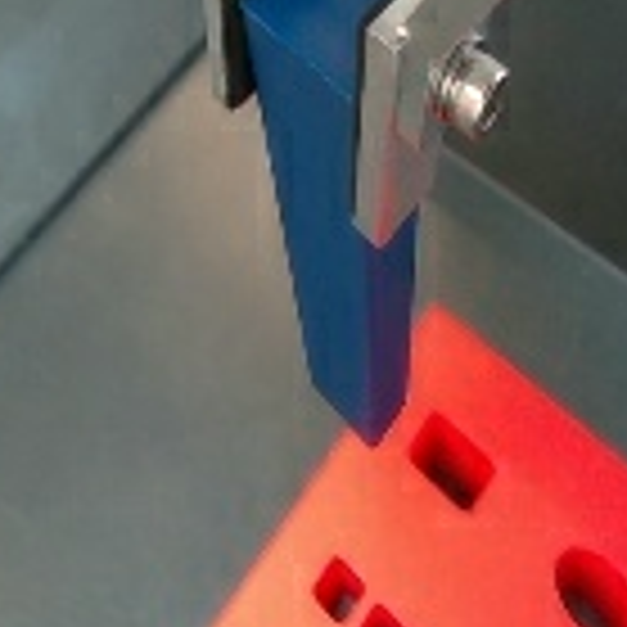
(1) Looking at this photo, is the surface at 579,101 or the surface at 223,236 farther from where the picture was taken? Answer in JSON.
Solution: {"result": "surface at 223,236"}
(2) how far away is the surface at 570,539 from the camera in this shot
Measure in inches. Answer in JSON.
Solution: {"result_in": 12.6}
(3) Range to the surface at 268,584, in inches? Answer in JSON.
Solution: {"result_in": 12.9}
(4) Can you estimate how far the surface at 268,584 is from the surface at 146,615, in inches? Answer in JSON.
Solution: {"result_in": 3.4}
